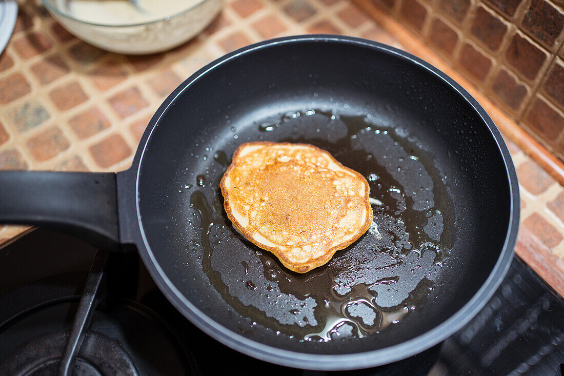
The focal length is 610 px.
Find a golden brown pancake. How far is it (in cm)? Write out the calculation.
Location: (295, 201)
Edge pixels: (225, 172), (365, 231)
Size in the image = sqrt((365 - 225)^2 + (231 - 172)^2) = 152 px
Physical size ≈ 11.7 cm
Distance = focal length * physical size / size in the image = 610 * 11.7 / 152 = 47.0 cm
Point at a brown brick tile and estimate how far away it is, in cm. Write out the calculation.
Location: (525, 57)
Edge pixels: (511, 40), (537, 73)
Size in the image = sqrt((537 - 511)^2 + (73 - 40)^2) = 42 px
Physical size ≈ 3.5 cm
Distance = focal length * physical size / size in the image = 610 * 3.5 / 42 = 50.8 cm
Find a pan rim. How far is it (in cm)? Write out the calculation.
Location: (333, 359)
Edge pixels: (139, 226), (514, 246)
Size in the image = sqrt((514 - 139)^2 + (246 - 226)^2) = 376 px
Physical size ≈ 23.4 cm
Distance = focal length * physical size / size in the image = 610 * 23.4 / 376 = 38.0 cm
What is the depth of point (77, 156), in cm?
52.6
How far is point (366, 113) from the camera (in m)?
0.53
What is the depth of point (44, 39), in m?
0.59
